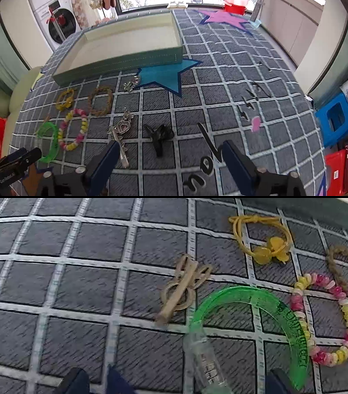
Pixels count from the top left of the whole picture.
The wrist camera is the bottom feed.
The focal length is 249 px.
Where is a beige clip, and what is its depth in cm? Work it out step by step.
Location: (183, 287)
Opposite edges: (167, 285), (194, 300)
Size in the image = sqrt((194 - 167)^2 + (300 - 285)^2) = 31 px
Real size: about 1.9 cm
Distance = focal length * real size / size in the image = 249 * 1.9 / 31 = 15.3 cm
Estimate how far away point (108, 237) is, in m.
0.167
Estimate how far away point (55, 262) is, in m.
0.151
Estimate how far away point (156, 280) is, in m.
0.155
